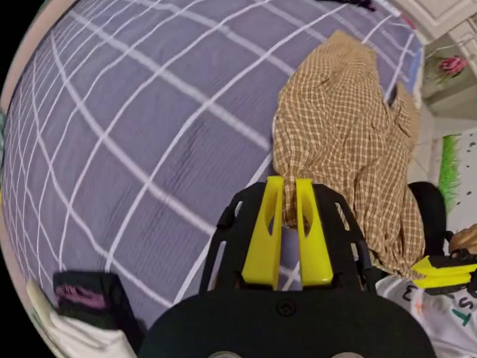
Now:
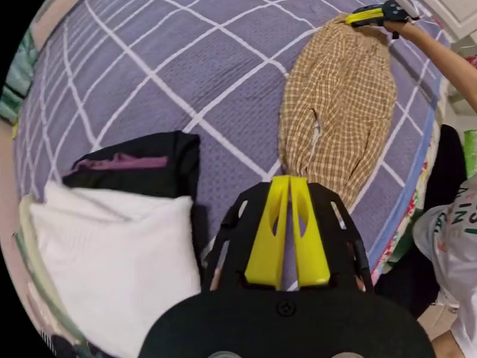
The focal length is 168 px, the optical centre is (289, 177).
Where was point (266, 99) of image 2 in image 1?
[148, 240]
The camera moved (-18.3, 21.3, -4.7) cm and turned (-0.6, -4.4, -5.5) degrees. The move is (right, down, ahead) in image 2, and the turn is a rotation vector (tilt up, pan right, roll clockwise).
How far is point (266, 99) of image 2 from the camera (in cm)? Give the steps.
Match in image 1: (148, 240)
Lens distortion: too large to triangulate
Depth by eye ~ 27.2 cm
